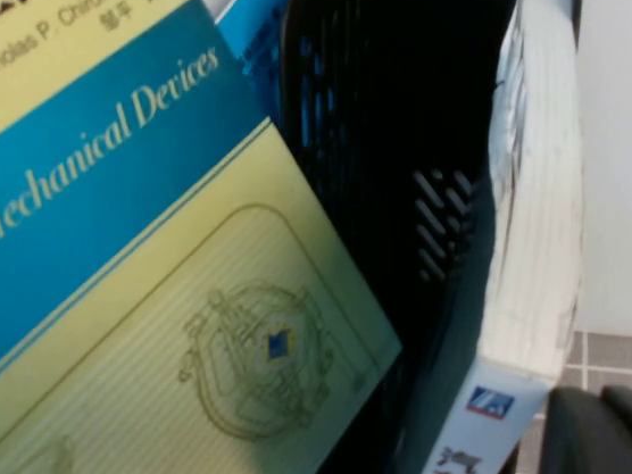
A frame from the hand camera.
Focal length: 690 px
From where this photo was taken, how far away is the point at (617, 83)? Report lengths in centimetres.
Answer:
32.3 cm or so.
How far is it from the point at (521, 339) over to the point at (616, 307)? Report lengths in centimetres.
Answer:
The distance is about 33.1 cm.
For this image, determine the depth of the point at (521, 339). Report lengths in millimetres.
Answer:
Depth: 122 mm.
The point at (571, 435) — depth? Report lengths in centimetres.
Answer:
Roughly 10.1 cm.
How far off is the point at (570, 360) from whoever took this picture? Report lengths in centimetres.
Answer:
Roughly 42.4 cm.
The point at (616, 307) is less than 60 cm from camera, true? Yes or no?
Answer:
yes
